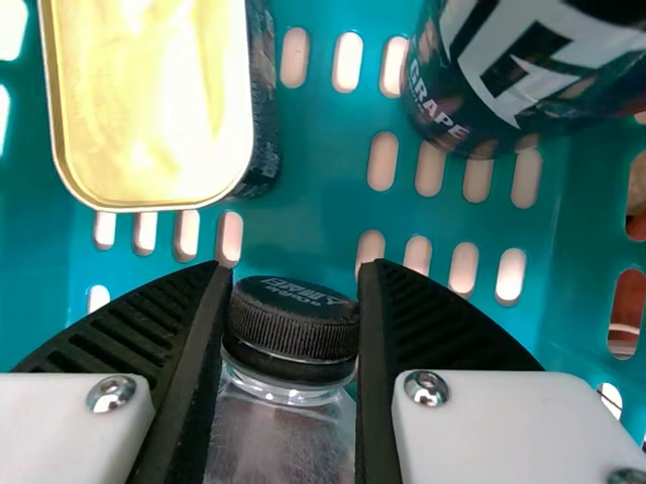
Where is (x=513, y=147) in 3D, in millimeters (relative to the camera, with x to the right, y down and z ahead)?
(55, -25, 113)

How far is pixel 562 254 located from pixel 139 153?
14.4 cm

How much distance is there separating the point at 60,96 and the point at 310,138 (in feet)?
0.26

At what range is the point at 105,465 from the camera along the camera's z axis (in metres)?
0.05

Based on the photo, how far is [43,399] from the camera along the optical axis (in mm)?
64

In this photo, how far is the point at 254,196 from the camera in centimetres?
14.2

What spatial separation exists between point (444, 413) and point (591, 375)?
90 mm

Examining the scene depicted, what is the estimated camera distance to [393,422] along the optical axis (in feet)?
0.22

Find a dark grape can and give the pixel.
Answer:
[524, 76]

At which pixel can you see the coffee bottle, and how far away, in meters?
(290, 333), 0.103 meters

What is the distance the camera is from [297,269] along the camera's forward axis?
15.6cm

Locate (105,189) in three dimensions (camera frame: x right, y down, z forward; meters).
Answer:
(-0.059, -0.013, 0.105)

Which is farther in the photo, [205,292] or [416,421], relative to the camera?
[205,292]

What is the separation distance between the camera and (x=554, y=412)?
62mm

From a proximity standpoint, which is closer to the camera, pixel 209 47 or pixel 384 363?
pixel 384 363

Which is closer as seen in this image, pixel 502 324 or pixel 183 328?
pixel 183 328

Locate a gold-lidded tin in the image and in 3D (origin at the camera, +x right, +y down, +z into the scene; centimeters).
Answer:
(152, 97), at (-4.5, -3.7, 10.3)

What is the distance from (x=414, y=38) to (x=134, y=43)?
0.08 meters

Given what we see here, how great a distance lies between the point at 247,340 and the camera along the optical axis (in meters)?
0.11

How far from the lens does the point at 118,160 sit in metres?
0.10
